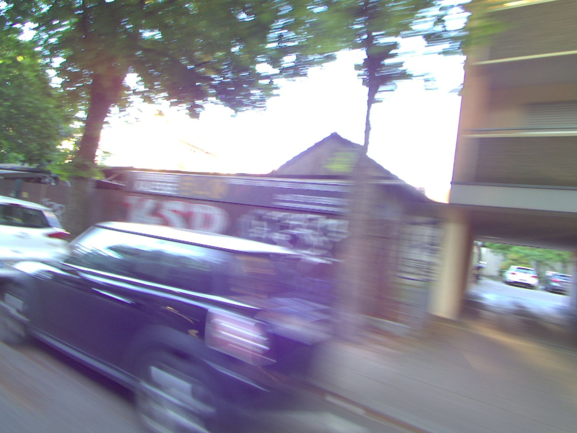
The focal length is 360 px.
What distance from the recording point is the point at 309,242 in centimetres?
693

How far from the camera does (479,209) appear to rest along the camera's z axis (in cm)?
825

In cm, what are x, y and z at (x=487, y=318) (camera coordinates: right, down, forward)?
(506, 251, 912)

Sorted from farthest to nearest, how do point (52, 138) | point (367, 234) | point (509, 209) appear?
point (52, 138) > point (509, 209) > point (367, 234)

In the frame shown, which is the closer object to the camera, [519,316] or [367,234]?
[367,234]

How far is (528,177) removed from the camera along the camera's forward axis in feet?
24.3

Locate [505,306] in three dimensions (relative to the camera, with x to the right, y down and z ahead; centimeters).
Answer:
(772, 308, 1278)

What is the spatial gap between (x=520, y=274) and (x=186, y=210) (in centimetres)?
2607

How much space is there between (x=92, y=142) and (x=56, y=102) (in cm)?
653

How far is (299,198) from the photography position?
23.4ft

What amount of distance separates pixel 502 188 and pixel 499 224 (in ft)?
12.3

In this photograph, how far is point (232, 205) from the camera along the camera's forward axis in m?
8.02

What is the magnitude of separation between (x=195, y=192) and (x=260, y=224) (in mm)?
2053

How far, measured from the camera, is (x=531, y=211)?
756 centimetres

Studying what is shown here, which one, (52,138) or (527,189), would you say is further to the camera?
(52,138)

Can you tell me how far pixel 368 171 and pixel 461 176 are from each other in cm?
399

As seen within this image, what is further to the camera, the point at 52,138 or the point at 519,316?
the point at 52,138

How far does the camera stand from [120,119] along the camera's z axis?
37.7ft

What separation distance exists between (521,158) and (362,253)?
15.1 ft

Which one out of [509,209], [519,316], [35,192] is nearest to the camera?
[509,209]

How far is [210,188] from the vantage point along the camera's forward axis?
837 cm

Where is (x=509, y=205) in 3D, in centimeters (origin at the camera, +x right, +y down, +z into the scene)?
(442, -20, 725)

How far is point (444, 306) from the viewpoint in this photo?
8.33 metres
